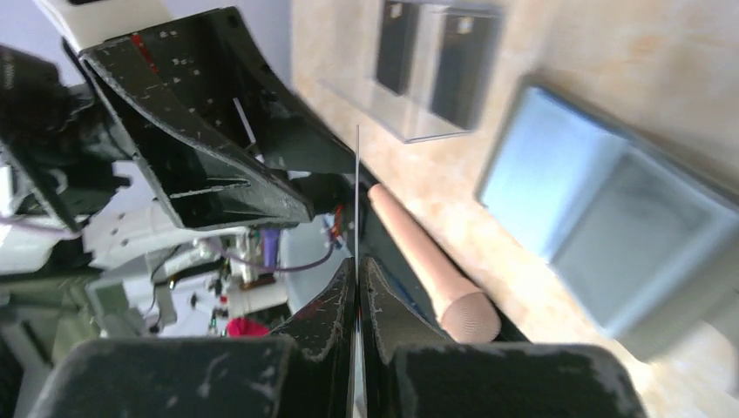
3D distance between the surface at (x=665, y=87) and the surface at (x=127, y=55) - 25.7 cm.
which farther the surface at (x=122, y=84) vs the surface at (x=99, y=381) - The surface at (x=122, y=84).
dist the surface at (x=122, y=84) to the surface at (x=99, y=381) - 18.0 cm.
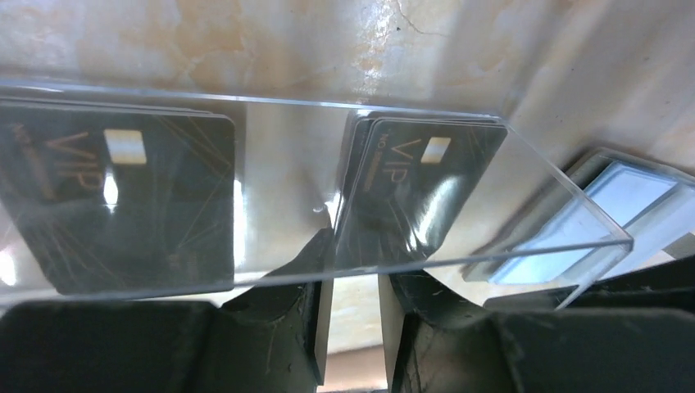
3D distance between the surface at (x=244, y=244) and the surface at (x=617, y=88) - 16.2 cm.
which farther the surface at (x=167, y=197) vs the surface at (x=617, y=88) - The surface at (x=617, y=88).
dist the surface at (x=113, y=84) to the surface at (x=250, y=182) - 4.8 cm.
